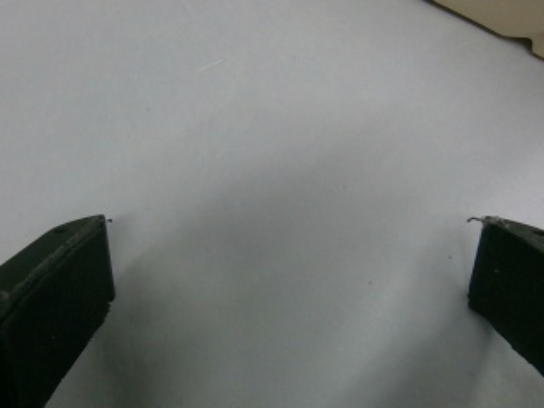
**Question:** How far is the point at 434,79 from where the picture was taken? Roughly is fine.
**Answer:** The point at 434,79 sits about 14 cm away.

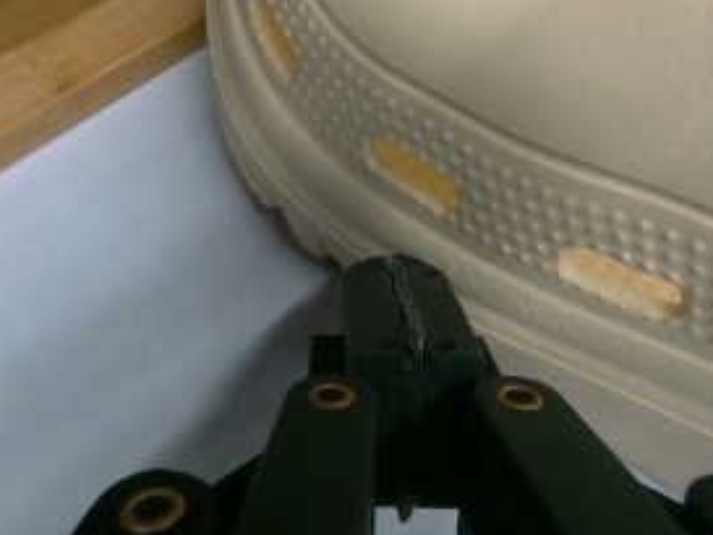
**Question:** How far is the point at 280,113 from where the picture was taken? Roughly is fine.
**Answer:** The point at 280,113 sits about 10 cm away.

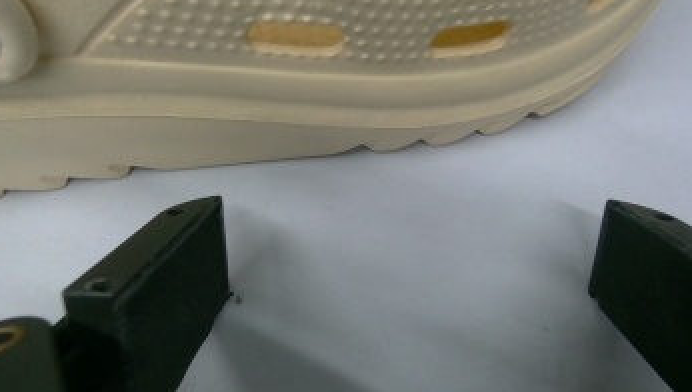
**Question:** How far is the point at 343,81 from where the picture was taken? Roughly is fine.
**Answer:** The point at 343,81 sits about 9 cm away.

